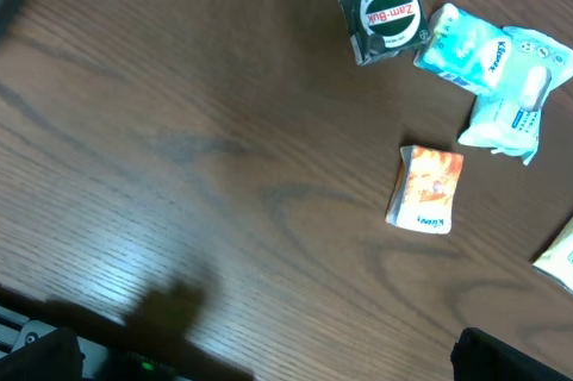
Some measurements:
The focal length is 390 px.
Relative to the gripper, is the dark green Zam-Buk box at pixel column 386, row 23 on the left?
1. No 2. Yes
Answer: 1. No
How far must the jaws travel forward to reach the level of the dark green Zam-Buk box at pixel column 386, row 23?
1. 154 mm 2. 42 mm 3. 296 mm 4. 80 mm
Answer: 3. 296 mm
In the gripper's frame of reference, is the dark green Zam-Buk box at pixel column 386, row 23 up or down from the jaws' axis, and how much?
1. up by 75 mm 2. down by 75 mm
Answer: 1. up by 75 mm
